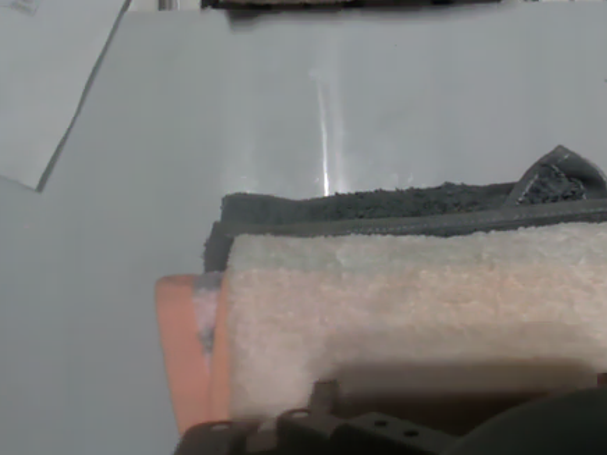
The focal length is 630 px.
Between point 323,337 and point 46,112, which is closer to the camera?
point 323,337

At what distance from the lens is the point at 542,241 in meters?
0.220

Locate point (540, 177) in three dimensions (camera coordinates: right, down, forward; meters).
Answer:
(0.099, -0.021, 0.257)

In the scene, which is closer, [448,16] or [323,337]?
[323,337]

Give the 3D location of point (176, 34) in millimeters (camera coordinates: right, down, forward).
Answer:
(-63, -96, 323)

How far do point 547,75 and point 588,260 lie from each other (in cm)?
13.4

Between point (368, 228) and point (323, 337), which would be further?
point (368, 228)

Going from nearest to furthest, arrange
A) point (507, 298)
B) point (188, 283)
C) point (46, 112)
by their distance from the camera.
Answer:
point (507, 298) < point (188, 283) < point (46, 112)

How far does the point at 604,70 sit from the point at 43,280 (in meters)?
0.293

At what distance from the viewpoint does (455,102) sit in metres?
0.311

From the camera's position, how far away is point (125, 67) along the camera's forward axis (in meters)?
0.322

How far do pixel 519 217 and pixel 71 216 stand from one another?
0.682ft

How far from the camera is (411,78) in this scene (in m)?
0.314

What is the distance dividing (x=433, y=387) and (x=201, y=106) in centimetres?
18.4

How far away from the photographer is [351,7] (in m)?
0.321

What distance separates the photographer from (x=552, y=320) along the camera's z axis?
0.206 meters

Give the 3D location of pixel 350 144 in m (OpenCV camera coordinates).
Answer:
(0.023, -0.041, 0.311)

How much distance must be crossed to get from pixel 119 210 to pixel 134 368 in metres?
0.075

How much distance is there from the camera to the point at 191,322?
22.4 centimetres

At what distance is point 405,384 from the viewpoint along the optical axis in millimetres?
208

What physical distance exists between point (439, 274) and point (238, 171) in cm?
13.1

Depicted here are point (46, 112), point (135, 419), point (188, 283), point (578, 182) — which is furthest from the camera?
point (46, 112)

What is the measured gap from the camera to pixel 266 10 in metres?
0.323
